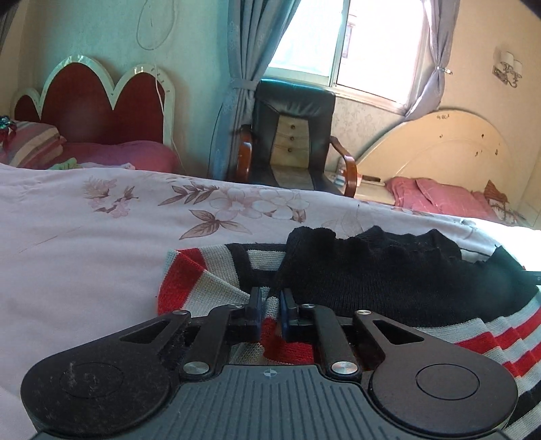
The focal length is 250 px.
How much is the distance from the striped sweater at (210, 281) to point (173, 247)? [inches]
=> 2.6 inches.
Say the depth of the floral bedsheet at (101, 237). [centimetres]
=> 19.4 centimetres.
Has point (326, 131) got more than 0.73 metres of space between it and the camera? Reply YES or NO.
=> YES.
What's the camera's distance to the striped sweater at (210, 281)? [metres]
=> 0.153 metres.
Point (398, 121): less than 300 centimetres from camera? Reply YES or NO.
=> YES.
